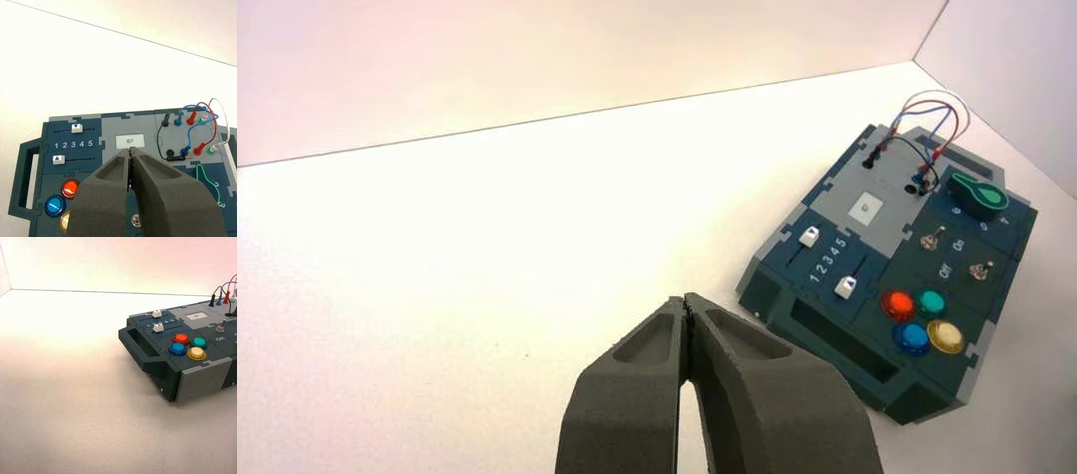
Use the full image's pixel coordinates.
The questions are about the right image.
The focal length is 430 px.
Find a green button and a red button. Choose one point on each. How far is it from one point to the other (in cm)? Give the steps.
Green button: pixel (930, 302), depth ~ 40.0 cm
Red button: pixel (897, 304), depth ~ 39.6 cm
Offset in the image plane ~ 3.4 cm
Depth offset = 40.0 - 39.6 = 0.4 cm
Total distance = sqrt(offset in the image plane**2 + depth offset**2) = sqrt(3.4**2 + 0.4**2) = 3.4 cm
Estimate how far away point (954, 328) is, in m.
0.386
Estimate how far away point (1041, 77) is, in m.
0.643
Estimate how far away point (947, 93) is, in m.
0.753
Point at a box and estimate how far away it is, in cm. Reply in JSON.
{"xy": [821, 336], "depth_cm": 40.2}
